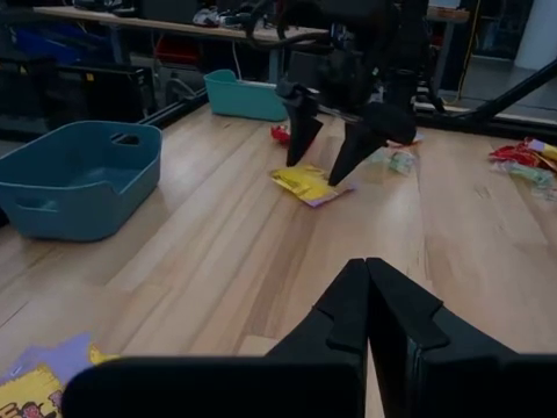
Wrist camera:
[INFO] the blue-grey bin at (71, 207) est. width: 15.9 centimeters
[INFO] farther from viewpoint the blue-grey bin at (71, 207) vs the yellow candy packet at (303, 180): the yellow candy packet
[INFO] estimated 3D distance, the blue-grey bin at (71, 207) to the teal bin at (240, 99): 39.0 centimeters
